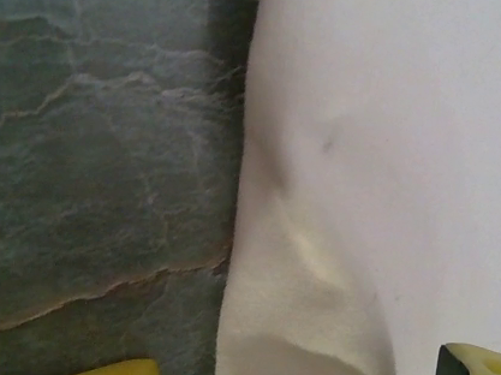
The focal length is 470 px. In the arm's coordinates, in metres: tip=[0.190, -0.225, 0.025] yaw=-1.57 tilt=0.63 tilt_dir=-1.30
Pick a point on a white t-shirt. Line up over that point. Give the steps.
White t-shirt: pixel (441, 108)
Going straight down, the gripper lands at: (274, 349)
Offset right in the picture ~ 0.052 m
Offset up in the picture ~ 0.046 m
Picture right, in the arm's axes = (cos(yaw), sin(yaw)) = (cos(-1.57), sin(-1.57)) = (0.001, -1.000)
Picture up, in the arm's axes = (-sin(yaw), cos(yaw)) = (1.000, 0.001)
Move = offset right * picture right + offset up * picture up = 0.052 * (0.001, -1.000) + 0.046 * (1.000, 0.001) = (0.046, -0.052) m
New position = tip + move = (0.190, -0.225) + (0.046, -0.052) = (0.236, -0.277) m
Distance to move = sqrt(0.046**2 + (-0.052)**2) = 0.069 m
Already lined up (within 0.02 m)? 0.069 >= 0.02, so no
